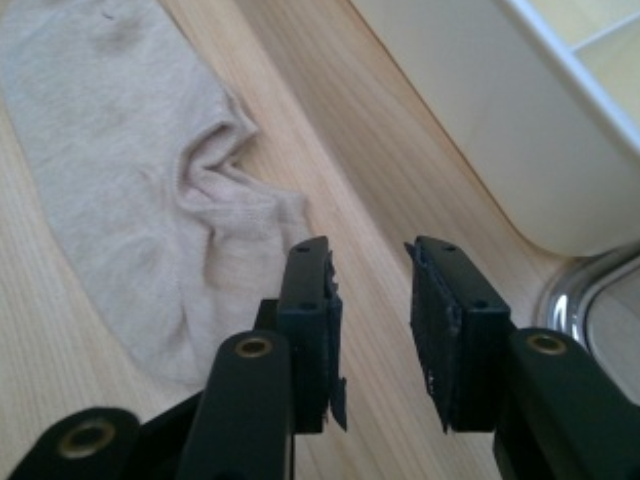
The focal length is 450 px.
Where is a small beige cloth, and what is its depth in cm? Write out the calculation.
Position in the image: (175, 232)
Opposite edges: (53, 228), (239, 104)
Apparent size = √((239 - 53)² + (228 - 104)²) = 224 px
Physical size ≈ 8.8 cm
Depth = focal length × physical size / apparent size = 450 × 8.8 / 224 = 17.7 cm
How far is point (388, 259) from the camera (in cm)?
16.6
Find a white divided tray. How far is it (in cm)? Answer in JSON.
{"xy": [595, 93], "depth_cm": 9.5}
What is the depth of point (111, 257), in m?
0.17
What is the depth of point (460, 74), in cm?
14.0
